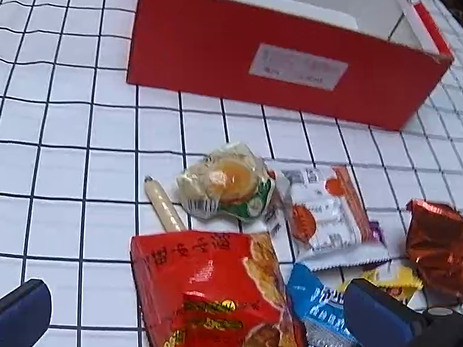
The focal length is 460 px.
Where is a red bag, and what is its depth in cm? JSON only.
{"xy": [211, 291], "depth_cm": 24.3}
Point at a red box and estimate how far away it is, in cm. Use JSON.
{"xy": [255, 6], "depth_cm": 31.8}
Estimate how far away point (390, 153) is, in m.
0.417
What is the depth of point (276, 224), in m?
0.328
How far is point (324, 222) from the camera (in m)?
0.317
